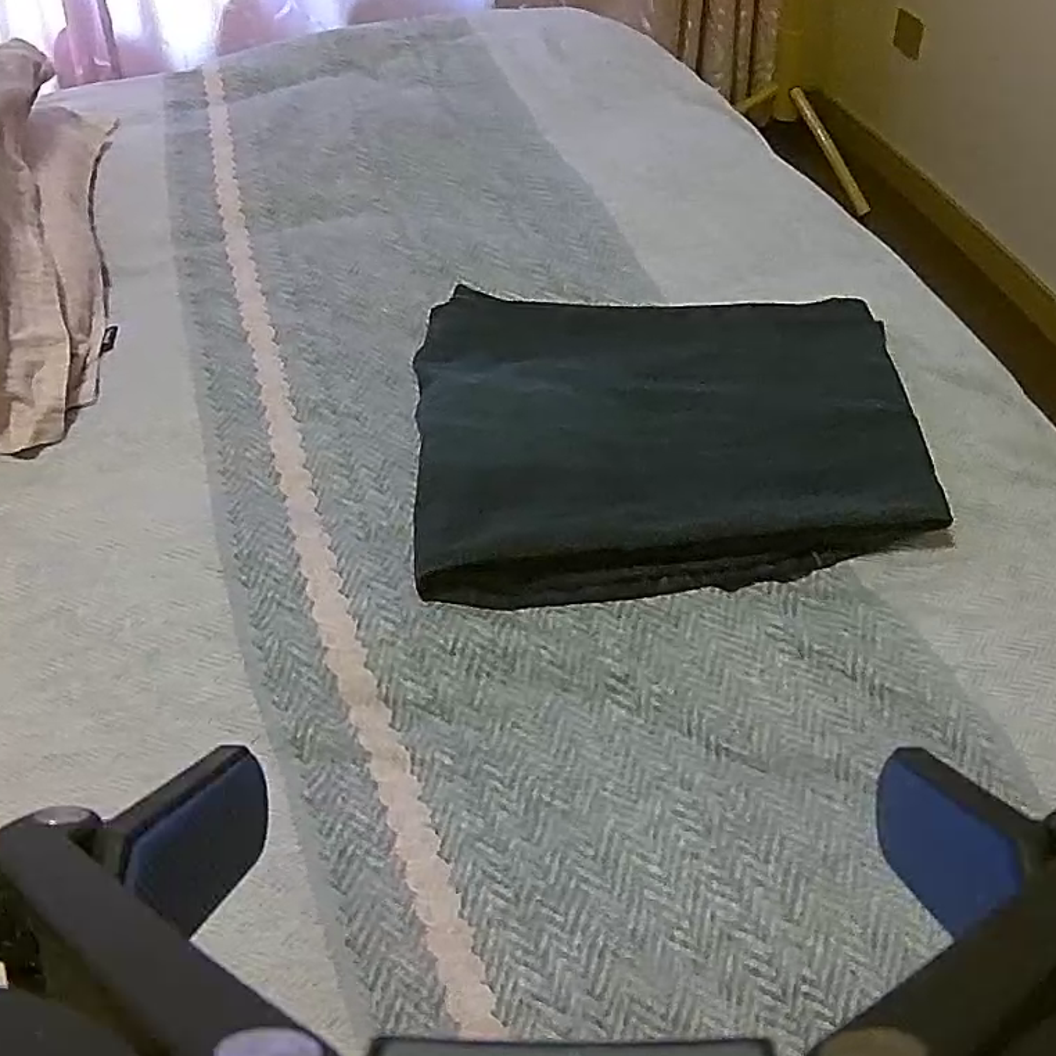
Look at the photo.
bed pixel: [600, 811]
